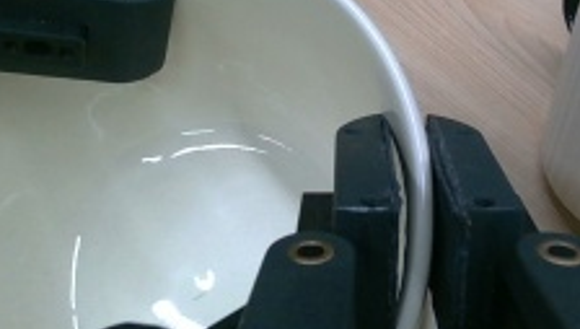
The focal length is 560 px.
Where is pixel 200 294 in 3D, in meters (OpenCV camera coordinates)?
(-0.027, 0.040, 0.181)

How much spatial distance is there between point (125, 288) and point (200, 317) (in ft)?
0.082

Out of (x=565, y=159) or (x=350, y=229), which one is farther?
(x=565, y=159)

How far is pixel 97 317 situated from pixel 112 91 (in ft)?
0.222

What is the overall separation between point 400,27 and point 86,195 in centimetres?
18.4

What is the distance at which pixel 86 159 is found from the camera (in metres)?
0.181

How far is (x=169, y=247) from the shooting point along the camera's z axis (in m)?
0.184

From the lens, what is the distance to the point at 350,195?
0.252 ft

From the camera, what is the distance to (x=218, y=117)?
0.179 meters

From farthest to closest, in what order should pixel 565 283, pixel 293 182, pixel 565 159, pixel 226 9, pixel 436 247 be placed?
pixel 565 159 > pixel 293 182 > pixel 226 9 > pixel 436 247 > pixel 565 283

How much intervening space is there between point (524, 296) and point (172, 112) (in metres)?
0.137

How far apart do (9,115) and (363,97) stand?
104 mm

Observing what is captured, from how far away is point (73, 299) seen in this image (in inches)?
7.05

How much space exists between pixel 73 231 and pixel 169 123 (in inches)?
1.72

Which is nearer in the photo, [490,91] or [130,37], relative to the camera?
[130,37]

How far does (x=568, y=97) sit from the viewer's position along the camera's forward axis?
184 mm

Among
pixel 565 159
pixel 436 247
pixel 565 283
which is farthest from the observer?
pixel 565 159

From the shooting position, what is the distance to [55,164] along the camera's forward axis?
0.178 metres

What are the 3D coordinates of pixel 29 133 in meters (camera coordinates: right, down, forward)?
(-0.074, -0.009, 0.172)

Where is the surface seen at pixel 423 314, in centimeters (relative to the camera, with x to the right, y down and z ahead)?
(1.9, 2.1, 8.0)

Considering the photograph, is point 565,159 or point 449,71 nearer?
point 565,159

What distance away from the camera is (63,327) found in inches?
6.90

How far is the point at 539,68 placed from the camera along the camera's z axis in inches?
10.30
